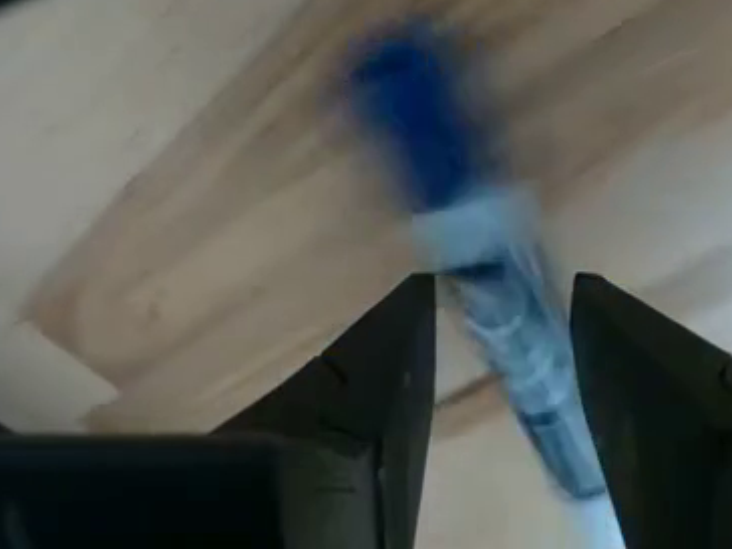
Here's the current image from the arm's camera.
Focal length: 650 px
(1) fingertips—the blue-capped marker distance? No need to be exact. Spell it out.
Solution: one centimetre
